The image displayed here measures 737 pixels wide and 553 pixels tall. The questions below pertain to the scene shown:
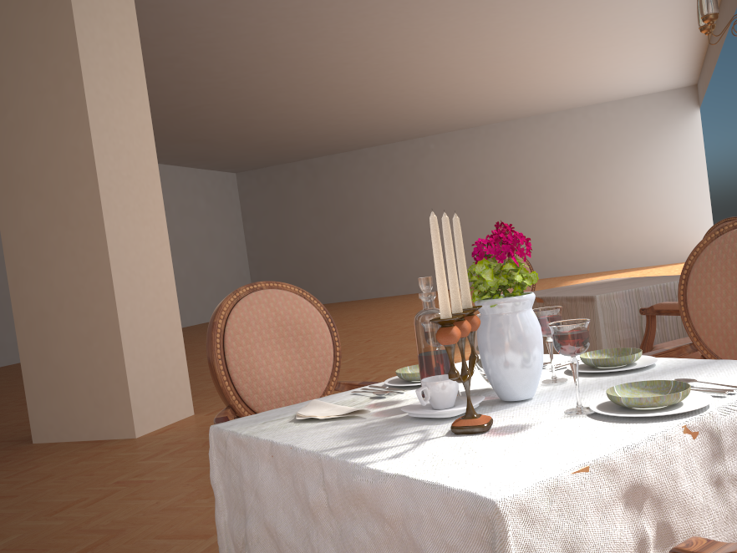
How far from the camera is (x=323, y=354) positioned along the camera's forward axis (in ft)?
6.80

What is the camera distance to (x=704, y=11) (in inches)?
153

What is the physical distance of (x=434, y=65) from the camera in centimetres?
1211

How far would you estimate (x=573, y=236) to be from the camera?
17977mm

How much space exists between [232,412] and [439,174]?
17589mm

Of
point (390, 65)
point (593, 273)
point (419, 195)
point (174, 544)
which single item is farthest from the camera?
point (419, 195)

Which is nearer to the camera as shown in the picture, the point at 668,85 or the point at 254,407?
the point at 254,407

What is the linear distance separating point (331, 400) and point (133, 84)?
4.49 metres

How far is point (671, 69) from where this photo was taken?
14.8 metres

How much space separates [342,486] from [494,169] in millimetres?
18117

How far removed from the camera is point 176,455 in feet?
13.9

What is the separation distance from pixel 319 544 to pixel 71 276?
441 cm

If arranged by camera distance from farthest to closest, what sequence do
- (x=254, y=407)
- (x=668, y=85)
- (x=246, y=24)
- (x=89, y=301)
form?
(x=668, y=85), (x=246, y=24), (x=89, y=301), (x=254, y=407)

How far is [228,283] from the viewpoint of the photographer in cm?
2026

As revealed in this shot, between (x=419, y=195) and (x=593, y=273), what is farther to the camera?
(x=419, y=195)

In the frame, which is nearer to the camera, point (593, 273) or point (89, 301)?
point (89, 301)

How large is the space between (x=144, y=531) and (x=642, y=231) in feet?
53.6

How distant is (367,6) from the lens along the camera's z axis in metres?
8.94

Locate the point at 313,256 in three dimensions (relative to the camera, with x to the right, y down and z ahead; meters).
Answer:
(-1.51, -0.54, 20.58)

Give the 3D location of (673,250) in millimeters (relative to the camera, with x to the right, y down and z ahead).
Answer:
(7154, -617, 17168)

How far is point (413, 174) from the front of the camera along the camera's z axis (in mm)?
19376

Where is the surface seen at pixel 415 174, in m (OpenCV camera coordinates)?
(1.24, -2.67, 19.36)

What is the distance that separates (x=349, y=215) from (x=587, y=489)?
19.4 meters
